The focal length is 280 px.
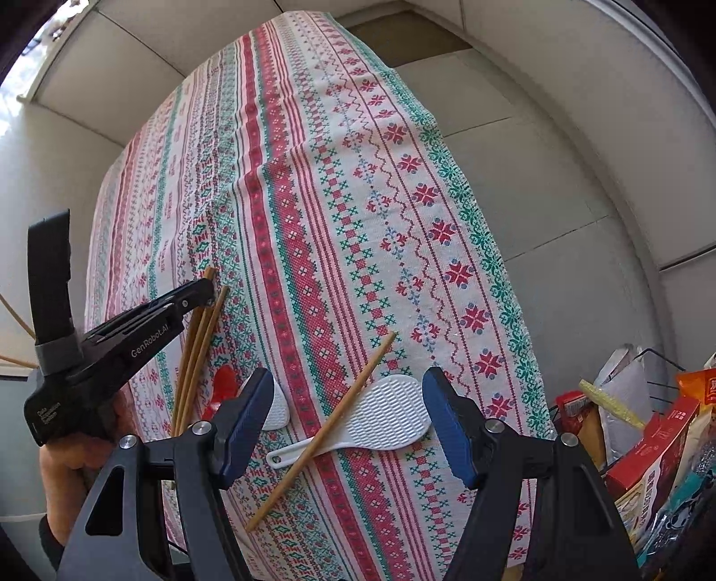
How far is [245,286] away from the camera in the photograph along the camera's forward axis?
209 millimetres

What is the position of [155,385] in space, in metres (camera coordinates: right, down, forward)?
(-0.218, 0.094, 0.241)

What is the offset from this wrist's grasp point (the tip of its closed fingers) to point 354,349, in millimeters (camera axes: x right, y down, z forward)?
(2, -5, 48)

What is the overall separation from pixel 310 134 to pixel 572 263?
501mm

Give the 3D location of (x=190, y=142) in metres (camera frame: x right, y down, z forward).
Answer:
(-0.216, -0.217, 0.279)

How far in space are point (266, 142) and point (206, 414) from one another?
10.26 inches

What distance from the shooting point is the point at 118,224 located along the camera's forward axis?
323 millimetres

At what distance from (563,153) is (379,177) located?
563mm

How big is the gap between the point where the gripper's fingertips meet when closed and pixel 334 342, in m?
0.055

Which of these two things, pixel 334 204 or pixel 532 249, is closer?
pixel 334 204

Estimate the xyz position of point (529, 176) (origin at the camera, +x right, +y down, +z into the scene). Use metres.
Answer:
(0.369, -0.259, 0.433)

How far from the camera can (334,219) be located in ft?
0.625

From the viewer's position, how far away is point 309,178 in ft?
0.653

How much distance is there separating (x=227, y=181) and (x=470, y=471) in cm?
29.2

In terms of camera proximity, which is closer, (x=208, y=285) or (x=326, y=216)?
(x=326, y=216)

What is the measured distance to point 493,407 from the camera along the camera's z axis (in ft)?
0.472

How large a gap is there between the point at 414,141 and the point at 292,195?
0.338 feet

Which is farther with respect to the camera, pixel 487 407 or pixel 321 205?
pixel 321 205

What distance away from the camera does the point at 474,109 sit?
1.577 feet

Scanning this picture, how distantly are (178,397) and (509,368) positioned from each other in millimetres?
280

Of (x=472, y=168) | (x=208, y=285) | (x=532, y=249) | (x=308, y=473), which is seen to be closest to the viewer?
(x=308, y=473)

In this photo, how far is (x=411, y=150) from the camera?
0.177 m

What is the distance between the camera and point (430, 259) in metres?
0.166

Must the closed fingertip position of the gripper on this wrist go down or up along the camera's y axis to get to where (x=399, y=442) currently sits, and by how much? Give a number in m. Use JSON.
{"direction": "down", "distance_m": 0.050}

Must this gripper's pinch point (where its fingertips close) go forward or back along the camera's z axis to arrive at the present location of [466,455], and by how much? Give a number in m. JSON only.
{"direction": "back", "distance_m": 0.063}

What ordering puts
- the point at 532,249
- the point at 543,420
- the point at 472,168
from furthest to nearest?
the point at 472,168, the point at 532,249, the point at 543,420

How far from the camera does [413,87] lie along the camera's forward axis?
53.5cm
